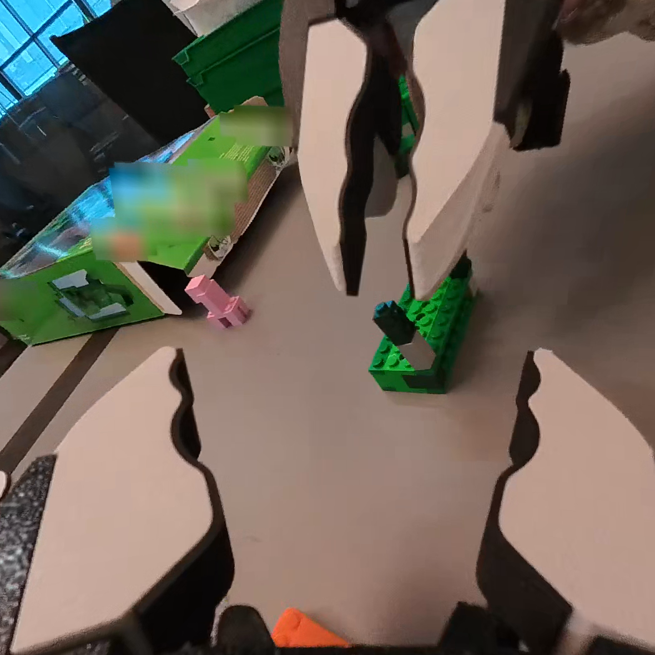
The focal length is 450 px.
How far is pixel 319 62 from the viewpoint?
16.9 cm

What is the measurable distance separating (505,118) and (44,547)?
0.15m

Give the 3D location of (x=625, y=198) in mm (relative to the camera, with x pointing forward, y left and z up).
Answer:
(219, -146, 61)

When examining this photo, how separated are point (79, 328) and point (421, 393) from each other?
400 mm

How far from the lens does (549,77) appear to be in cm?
15.5

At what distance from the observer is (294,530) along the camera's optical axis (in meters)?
0.18

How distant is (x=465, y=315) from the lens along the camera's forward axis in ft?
0.70

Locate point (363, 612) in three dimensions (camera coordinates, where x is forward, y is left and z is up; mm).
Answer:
(142, -13, -98)

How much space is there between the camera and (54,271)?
0.41 m

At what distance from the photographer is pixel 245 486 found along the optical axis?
21.3 cm

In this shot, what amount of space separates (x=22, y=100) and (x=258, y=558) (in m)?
4.81

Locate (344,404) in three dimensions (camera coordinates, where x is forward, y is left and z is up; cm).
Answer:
(21.7, -0.9, -4.0)

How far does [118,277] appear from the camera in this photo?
15.00 inches

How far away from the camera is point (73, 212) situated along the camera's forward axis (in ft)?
1.78

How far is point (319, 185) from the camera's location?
0.17 metres
